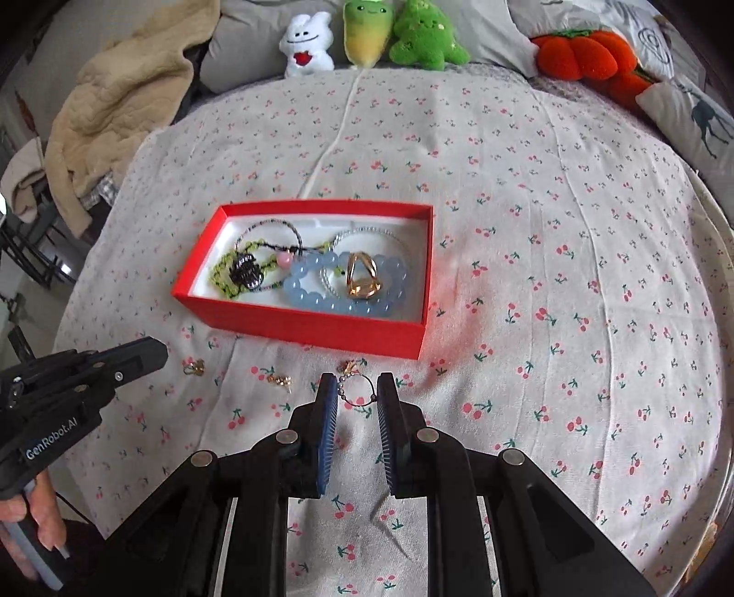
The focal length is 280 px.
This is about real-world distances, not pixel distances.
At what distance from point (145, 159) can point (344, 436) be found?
77.0 cm

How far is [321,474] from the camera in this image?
0.069 metres

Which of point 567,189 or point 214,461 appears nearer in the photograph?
point 214,461

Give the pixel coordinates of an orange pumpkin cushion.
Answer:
(583, 50)

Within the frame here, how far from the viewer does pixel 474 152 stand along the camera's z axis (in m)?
0.278

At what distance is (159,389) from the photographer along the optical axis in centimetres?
20.6

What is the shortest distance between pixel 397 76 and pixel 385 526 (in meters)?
0.544

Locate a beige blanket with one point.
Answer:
[123, 92]

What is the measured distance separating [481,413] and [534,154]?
12.59 inches

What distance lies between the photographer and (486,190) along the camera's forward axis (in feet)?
0.788

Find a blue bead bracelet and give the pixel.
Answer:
(339, 302)

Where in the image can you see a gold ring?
(362, 278)

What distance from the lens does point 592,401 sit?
14.5cm

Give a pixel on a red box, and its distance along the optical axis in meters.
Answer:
(293, 329), 0.184 meters

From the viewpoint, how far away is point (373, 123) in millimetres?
323

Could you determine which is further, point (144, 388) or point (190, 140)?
point (190, 140)

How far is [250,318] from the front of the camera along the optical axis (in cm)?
18.6

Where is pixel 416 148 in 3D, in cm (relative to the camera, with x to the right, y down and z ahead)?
(6.6, -19.1, 28.7)

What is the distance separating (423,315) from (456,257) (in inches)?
4.01

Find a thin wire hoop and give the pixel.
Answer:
[360,390]

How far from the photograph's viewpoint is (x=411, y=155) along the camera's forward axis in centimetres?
27.6

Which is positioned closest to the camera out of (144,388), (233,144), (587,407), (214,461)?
(214,461)

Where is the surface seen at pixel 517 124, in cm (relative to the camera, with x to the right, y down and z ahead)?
(21.5, -25.4, 27.7)
